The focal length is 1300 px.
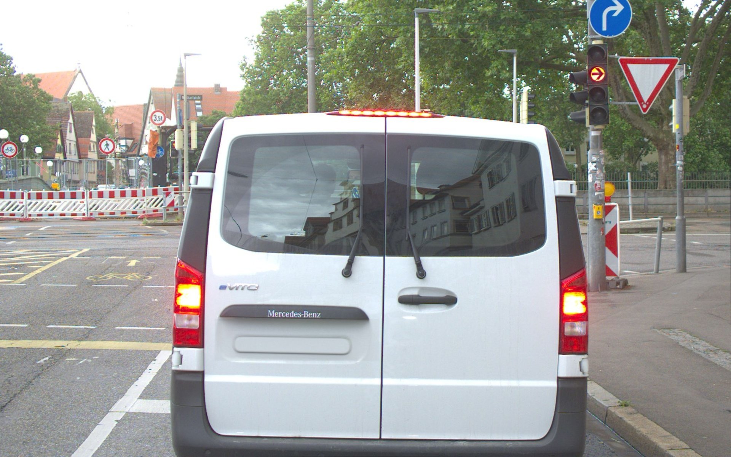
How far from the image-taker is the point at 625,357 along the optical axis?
11.2 meters

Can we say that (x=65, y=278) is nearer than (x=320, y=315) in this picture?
No

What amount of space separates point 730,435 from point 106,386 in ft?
15.4

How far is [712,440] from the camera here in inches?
302

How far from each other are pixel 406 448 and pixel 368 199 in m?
1.05

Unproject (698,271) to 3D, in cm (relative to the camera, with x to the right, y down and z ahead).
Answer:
(533, 75, 2071)

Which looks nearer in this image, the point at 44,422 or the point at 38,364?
the point at 44,422

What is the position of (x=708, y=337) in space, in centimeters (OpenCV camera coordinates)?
(340, 111, 1284)

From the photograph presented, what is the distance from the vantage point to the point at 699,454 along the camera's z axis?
724 centimetres

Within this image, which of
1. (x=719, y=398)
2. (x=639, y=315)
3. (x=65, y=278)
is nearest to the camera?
(x=719, y=398)

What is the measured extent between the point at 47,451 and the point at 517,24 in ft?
117

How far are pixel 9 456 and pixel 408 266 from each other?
3.17m

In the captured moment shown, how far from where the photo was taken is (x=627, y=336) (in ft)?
42.4

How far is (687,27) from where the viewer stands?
51.0 m

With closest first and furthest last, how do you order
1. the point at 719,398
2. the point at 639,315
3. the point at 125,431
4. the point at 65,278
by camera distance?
the point at 125,431, the point at 719,398, the point at 639,315, the point at 65,278

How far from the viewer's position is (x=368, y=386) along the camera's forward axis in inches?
215

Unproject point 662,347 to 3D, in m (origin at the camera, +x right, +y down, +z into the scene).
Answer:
(2.78, 1.14, 12.11)

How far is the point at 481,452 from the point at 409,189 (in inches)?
44.7

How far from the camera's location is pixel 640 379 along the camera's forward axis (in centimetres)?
997

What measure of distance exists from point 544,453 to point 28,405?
15.8 feet

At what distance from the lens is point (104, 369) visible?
10.8 meters

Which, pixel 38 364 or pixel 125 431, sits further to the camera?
pixel 38 364

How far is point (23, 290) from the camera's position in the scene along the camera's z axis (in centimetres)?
1728
